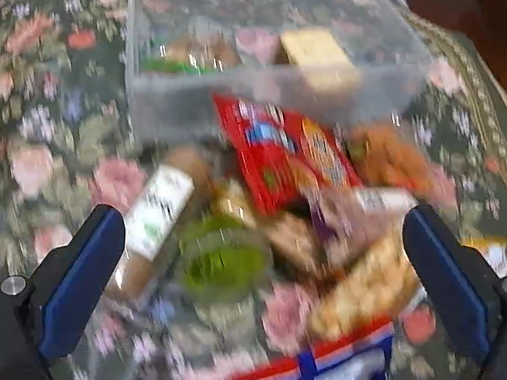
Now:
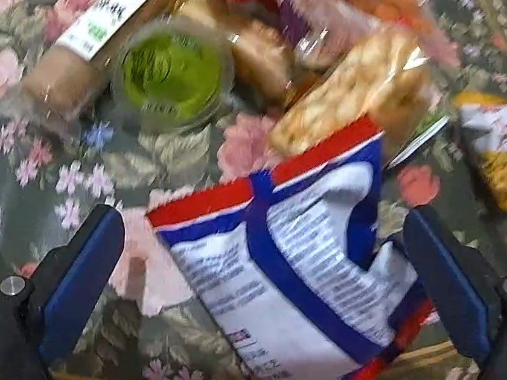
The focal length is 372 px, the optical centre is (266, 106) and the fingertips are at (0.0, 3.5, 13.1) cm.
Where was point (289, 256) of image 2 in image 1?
out of view
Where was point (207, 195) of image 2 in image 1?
[266, 370]
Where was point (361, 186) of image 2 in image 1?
[379, 364]
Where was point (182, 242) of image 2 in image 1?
out of view
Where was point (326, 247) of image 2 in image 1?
out of view
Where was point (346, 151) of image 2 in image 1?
[367, 339]
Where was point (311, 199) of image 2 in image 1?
[343, 374]
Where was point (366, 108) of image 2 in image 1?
[382, 306]
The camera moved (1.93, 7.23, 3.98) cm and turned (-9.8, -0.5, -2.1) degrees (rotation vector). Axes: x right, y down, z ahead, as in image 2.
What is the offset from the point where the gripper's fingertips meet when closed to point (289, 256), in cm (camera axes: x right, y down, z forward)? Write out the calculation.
In image 1: out of view, so can't triangulate
Depth by eye: about 11.2 cm
Right of the camera: about 0.7 cm
Down from the camera: about 4.8 cm
Offset = (right, down, depth) - fingertips = (0.7, 4.8, 11.2) - (0.0, 3.5, 13.1) = (0.7, 1.3, -1.9) cm
Would the fingertips close on that exact spot? yes
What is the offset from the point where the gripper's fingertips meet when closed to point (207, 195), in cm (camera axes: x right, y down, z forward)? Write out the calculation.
In image 1: (266, 370)
Lens distortion: too large to triangulate
Depth by eye: about 13.2 cm
Right of the camera = (x - centre x) * depth / focal length = (207 - 266) * 13.2 / 372 = -2.1 cm
Down from the camera = (y - centre y) * depth / focal length = (195 - 106) * 13.2 / 372 = 3.2 cm
Offset = (right, down, depth) - fingertips = (-2.1, 3.2, 13.2) - (0.0, 3.5, 13.1) = (-2.1, -0.3, 0.1) cm
Would the fingertips close on that exact spot? maybe
